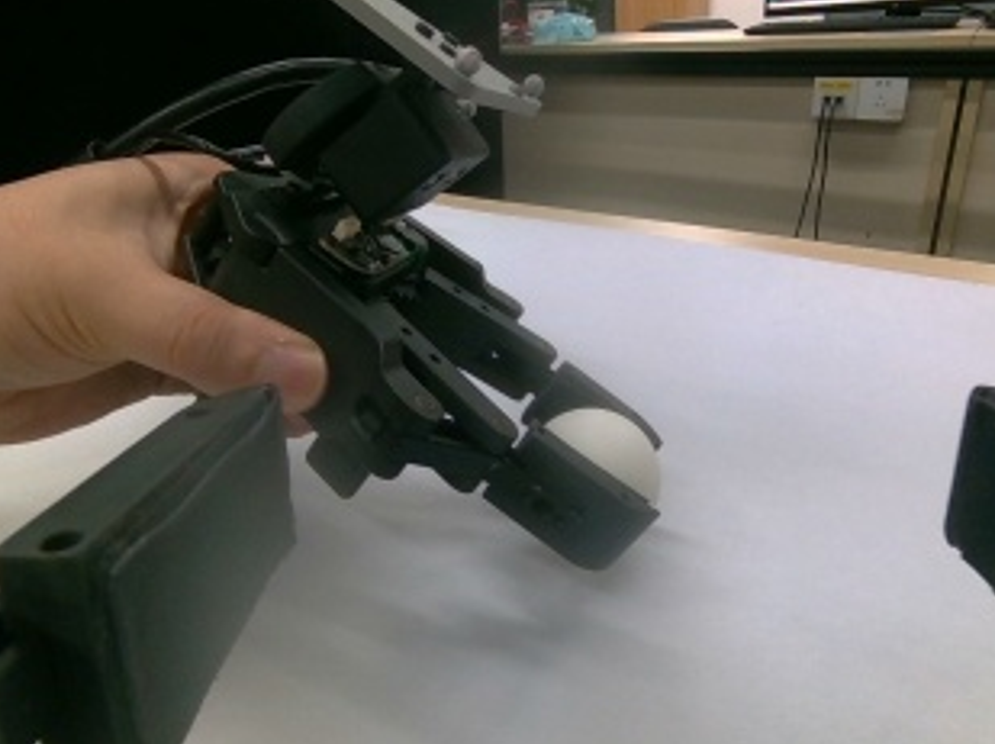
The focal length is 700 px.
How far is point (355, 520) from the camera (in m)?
0.239
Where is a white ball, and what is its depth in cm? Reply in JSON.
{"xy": [597, 433], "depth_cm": 19.3}
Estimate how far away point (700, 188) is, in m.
1.735
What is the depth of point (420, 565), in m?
0.218
